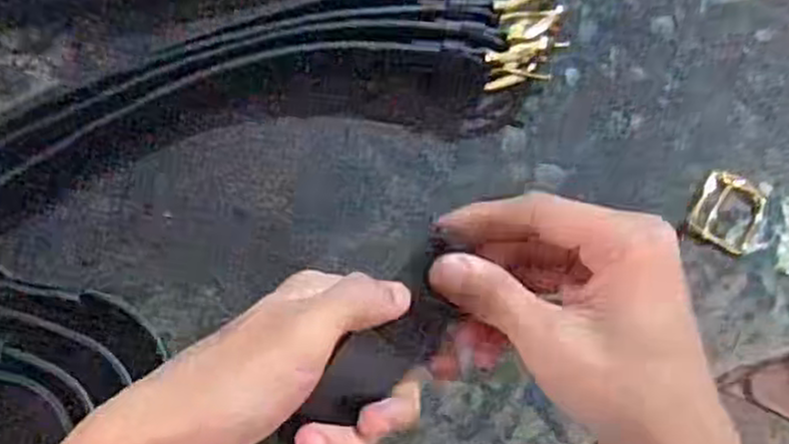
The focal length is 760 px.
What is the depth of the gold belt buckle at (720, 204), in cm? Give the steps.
Opposite edges: (688, 209), (765, 242)
Real span ≈ 4.8 cm
Apparent span = √((765 - 688)² + (242 - 209)²) = 84 px
Depth = focal length × real span / apparent span = 760 × 4.8 / 84 = 43.4 cm
